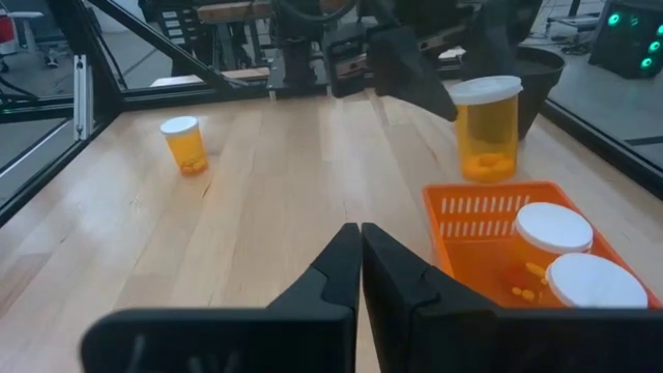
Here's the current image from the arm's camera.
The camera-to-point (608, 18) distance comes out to 276 centimetres.
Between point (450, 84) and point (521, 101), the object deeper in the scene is point (450, 84).
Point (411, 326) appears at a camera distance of 6 centimetres.
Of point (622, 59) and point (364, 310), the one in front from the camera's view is point (364, 310).
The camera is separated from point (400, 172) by 41 centimetres.
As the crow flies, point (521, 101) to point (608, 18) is 339 centimetres.
